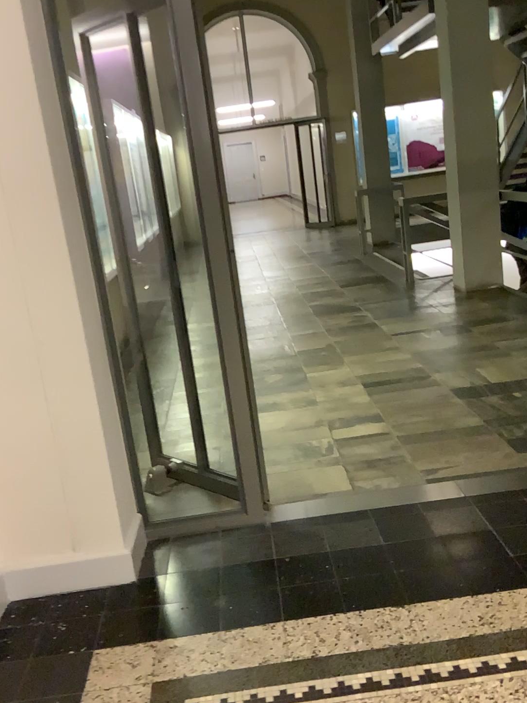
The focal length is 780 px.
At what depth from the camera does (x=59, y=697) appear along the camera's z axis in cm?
223

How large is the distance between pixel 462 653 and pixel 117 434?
1.36 metres

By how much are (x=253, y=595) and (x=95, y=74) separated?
2.27 m

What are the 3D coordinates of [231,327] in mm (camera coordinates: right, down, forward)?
(-125, -94, 3035)

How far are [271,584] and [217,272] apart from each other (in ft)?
3.74

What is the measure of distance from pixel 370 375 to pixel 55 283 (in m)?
2.76

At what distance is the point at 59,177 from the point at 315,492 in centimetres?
170

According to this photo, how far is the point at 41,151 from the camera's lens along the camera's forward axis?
249cm

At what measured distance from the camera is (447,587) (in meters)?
2.53

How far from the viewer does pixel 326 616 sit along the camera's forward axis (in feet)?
8.06

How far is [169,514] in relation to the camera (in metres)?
3.32

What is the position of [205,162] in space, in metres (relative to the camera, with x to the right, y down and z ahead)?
(-0.21, -0.69, 2.84)

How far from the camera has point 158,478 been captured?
12.0 ft

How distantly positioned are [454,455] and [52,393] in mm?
1855

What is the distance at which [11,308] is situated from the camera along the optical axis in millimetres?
2609

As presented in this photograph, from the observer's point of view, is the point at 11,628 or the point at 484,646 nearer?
the point at 484,646

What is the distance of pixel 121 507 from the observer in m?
2.80

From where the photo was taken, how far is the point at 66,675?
7.65 ft

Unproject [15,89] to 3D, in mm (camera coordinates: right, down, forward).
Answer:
(-788, -832, 2454)
